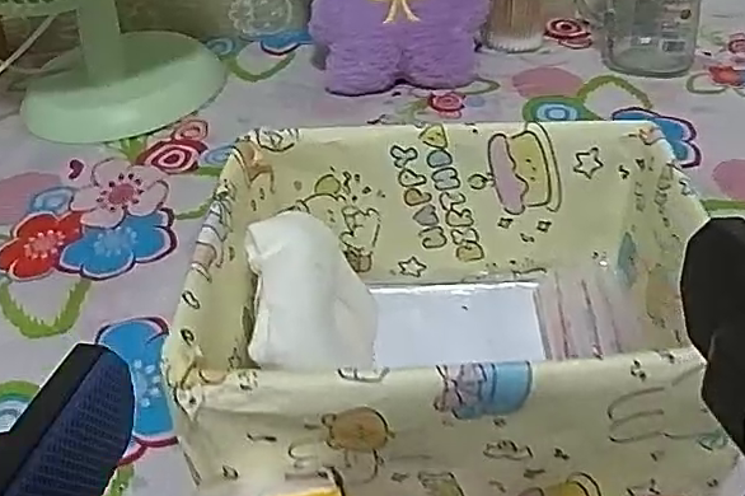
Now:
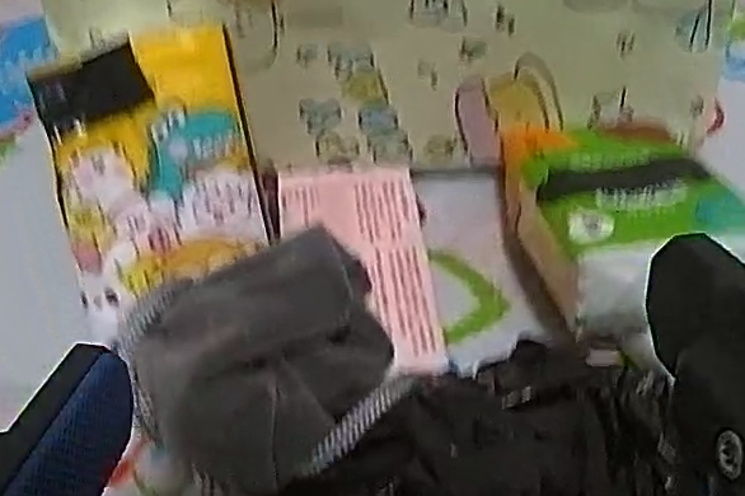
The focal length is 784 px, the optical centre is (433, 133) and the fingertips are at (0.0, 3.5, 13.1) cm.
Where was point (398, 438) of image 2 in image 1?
out of view
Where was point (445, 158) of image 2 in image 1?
out of view
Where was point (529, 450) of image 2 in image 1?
out of view
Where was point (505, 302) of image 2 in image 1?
out of view
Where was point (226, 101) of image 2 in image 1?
out of view
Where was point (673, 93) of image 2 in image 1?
[693, 478]
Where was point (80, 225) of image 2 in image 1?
out of view
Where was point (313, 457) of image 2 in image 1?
out of view
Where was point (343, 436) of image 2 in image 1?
out of view
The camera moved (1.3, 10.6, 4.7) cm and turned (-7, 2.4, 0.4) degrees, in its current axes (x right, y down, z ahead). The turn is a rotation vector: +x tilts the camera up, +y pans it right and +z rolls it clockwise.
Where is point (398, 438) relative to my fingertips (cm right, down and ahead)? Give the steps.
In image 1: out of view, so can't triangulate
Depth: about 13.3 cm
Right of the camera: about -0.6 cm
Down from the camera: about 5.5 cm
From the fingertips = (right, down, depth) - fingertips = (-0.6, 5.5, 13.3) - (0.0, 3.5, 13.1) = (-0.6, 2.0, 0.2) cm
Is that point where the fingertips would close? no
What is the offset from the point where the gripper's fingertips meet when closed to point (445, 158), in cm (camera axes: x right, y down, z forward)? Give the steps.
In image 1: out of view, so can't triangulate
Depth: about 23.5 cm
Right of the camera = (x - centre x) * depth / focal length = (445 - 433) * 23.5 / 784 = 0.4 cm
Down from the camera = (y - centre y) * depth / focal length = (158 - 133) * 23.5 / 784 = 0.7 cm
From the fingertips = (right, down, depth) - fingertips = (0.4, 0.7, 23.5) - (0.0, 3.5, 13.1) = (0.4, -2.8, 10.4) cm
Is that point where the fingertips would close? no
